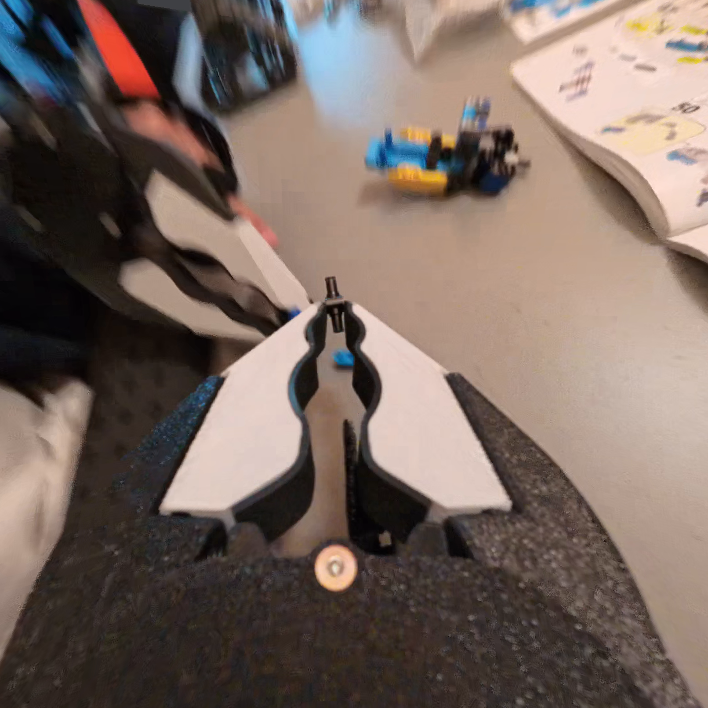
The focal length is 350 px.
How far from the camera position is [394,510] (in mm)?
72

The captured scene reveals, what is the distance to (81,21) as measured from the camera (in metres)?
2.334

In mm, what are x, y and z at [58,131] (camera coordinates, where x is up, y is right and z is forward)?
(98, -132, 148)

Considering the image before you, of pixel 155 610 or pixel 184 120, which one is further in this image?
pixel 184 120

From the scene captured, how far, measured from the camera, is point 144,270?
0.597 ft

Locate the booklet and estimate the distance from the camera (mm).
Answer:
(667, 139), 185 mm

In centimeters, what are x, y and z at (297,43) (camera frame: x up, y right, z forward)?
(36.1, -6.8, 39.7)

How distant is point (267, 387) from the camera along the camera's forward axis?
9.0 cm

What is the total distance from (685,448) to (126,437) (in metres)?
0.287

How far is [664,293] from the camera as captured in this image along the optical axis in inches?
6.89

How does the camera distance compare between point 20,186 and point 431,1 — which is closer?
point 20,186

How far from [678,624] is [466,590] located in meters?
0.139

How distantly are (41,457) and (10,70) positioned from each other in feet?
12.120

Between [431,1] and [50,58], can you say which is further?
[50,58]

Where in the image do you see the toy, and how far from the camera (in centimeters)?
[443, 157], 23.0 centimeters

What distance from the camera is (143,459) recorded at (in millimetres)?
71

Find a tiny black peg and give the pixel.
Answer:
(332, 303)

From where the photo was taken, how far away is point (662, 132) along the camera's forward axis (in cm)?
18.8

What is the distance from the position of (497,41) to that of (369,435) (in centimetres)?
36.3

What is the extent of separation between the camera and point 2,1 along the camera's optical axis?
2.093 m
